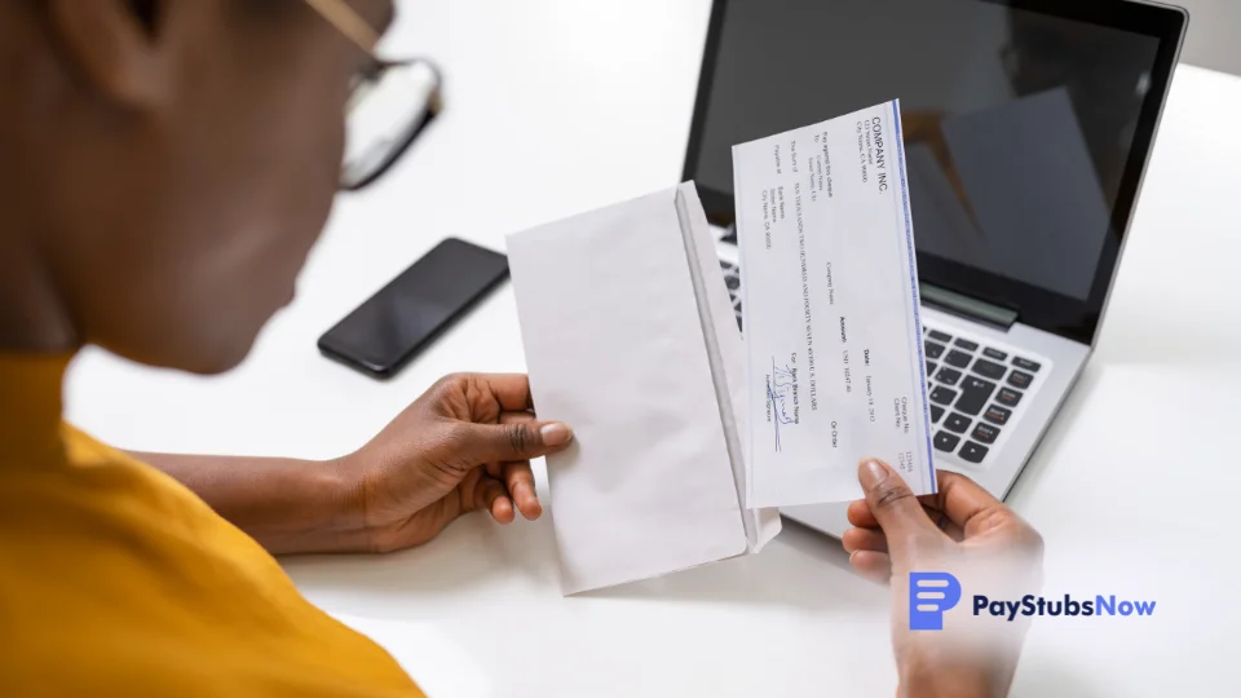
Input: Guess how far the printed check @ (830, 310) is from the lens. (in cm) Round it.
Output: About 88 centimeters from the camera.
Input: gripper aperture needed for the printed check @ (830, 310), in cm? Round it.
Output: It measures about 9 centimeters.
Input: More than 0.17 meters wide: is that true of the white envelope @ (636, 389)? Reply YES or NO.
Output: NO
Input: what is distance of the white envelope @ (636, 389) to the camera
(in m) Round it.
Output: Maybe 0.97 meters.
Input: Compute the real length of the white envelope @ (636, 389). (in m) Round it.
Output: Maybe 0.21 meters.
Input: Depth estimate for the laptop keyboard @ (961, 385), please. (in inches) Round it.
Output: Estimated at 40 inches.
